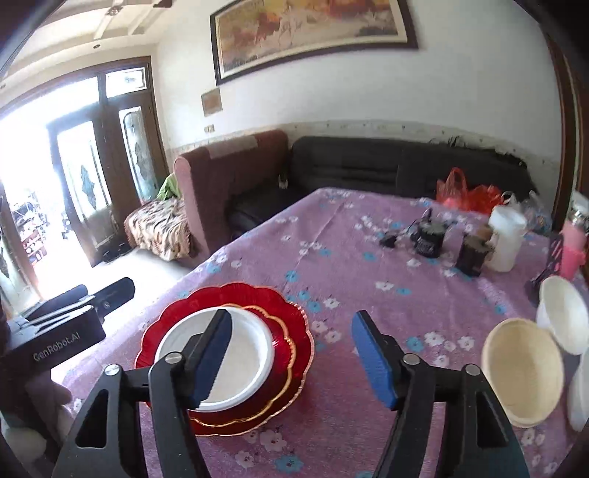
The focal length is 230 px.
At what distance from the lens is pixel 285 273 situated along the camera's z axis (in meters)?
0.382

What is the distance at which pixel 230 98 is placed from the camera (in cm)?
187.4

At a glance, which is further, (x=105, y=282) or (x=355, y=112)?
(x=105, y=282)

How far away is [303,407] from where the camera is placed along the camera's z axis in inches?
7.63

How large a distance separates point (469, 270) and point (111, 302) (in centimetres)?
48.1

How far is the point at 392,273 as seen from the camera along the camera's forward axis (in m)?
0.355

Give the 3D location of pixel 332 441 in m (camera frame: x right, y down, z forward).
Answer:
(0.039, 0.180, 0.157)

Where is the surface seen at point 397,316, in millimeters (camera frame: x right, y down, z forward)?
(146, 87, 278)

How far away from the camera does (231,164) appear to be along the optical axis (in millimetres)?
1378

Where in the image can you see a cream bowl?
(523, 371)

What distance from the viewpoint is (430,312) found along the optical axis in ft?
0.883

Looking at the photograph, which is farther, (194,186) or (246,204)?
(246,204)

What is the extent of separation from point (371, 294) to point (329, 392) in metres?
0.165

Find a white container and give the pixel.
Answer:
[506,239]

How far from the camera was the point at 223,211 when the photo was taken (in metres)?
1.454

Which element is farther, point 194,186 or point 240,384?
point 194,186

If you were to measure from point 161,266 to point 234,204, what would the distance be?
41.98 inches

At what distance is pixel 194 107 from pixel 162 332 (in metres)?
2.865

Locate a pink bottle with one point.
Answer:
(572, 250)

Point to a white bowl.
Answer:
[563,316]

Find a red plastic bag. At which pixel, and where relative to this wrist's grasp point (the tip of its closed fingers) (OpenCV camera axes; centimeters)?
[468, 191], offset (88.1, -34.4, 70.8)

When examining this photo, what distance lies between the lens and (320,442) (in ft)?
0.518
